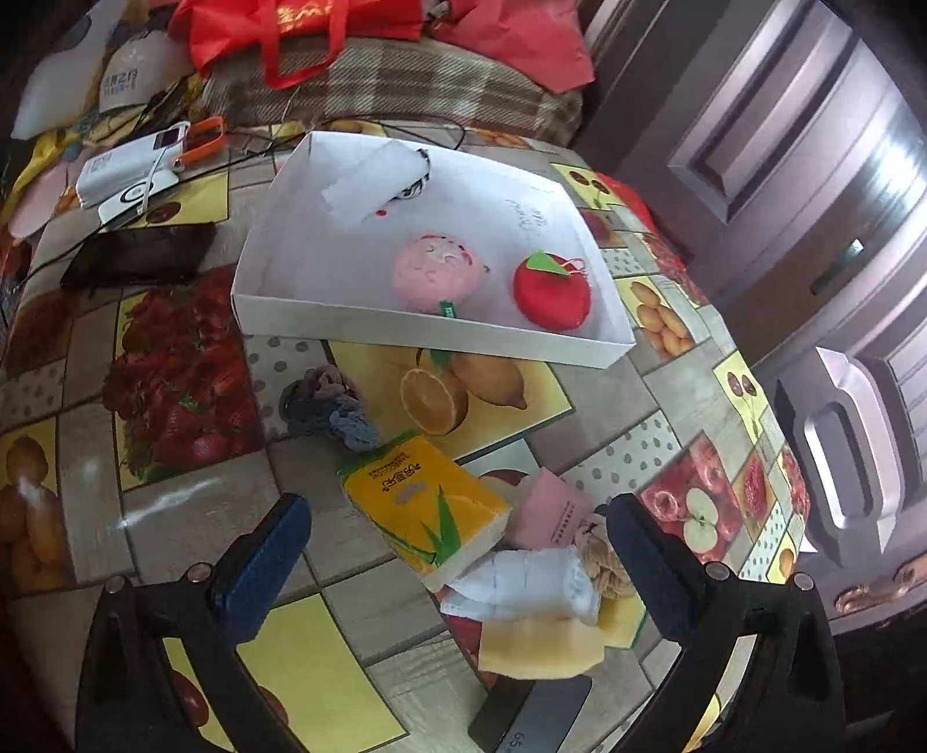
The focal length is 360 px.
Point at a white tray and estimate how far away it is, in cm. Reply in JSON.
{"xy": [406, 331], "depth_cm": 22.0}
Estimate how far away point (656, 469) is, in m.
0.271
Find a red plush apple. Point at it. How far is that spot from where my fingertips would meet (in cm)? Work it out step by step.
Where the fingertips would meet: at (462, 490), depth ~ 12.9 cm
Red plush apple: at (554, 290), depth ~ 25.5 cm
Ahead = object depth - fingertip depth = 25.5 - 12.9 = 12.6 cm
Right of the fingertips ~ 7.0 cm
Down from the fingertips ~ -11.3 cm
Distance = sqrt(ahead**2 + right**2 + down**2) = sqrt(12.6**2 + 7.0**2 + (-11.3)**2) = 18.3 cm
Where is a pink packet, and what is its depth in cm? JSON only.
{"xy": [548, 516], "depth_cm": 18.9}
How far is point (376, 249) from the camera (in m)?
0.276
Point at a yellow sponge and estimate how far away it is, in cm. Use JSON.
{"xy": [539, 649], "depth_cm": 12.3}
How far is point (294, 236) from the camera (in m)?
0.257
